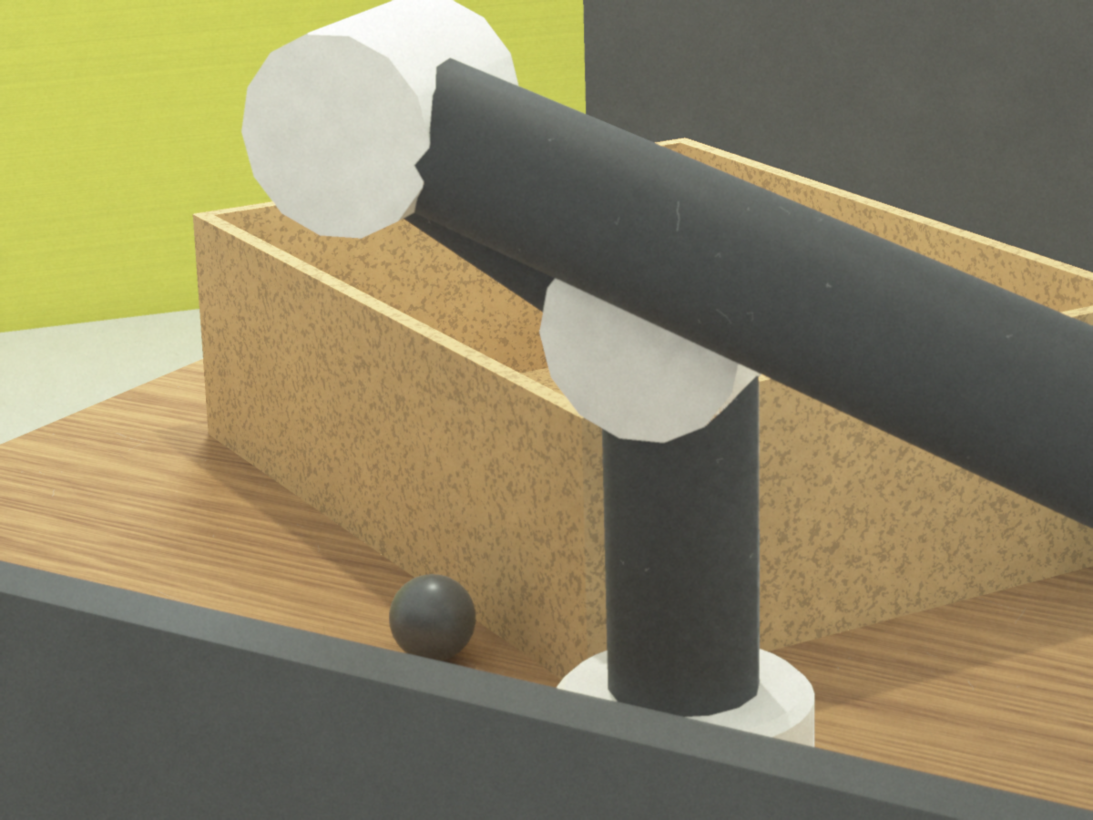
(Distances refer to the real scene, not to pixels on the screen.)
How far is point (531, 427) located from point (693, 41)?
2.634 feet

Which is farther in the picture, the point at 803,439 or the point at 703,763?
the point at 803,439

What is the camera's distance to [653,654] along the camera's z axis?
38.58 inches

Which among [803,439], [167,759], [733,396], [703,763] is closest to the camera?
[703,763]

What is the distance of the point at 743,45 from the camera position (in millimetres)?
1820

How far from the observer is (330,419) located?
1.271 metres

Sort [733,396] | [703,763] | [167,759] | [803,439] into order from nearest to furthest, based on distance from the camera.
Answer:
[703,763] → [167,759] → [733,396] → [803,439]

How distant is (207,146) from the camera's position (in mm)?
4216

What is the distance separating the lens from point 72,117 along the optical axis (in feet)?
13.555

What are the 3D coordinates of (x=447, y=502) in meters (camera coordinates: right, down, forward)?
(-0.043, 0.040, 1.172)

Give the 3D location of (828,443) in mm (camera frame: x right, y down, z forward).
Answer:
(117, 14, 1114)

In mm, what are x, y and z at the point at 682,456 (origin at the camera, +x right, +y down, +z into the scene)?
(48, 16, 953)

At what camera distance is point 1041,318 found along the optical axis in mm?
819

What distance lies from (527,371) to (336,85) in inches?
22.19

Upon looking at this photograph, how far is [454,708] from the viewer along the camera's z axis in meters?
0.746

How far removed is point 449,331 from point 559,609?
0.396 meters

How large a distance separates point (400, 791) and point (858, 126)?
1098 mm

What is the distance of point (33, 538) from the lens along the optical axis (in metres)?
1.279

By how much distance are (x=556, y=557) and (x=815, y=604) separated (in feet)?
0.395

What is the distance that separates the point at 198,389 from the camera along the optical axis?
4.902 ft

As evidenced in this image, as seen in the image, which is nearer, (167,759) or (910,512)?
(167,759)

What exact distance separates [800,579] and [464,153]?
28.6 cm
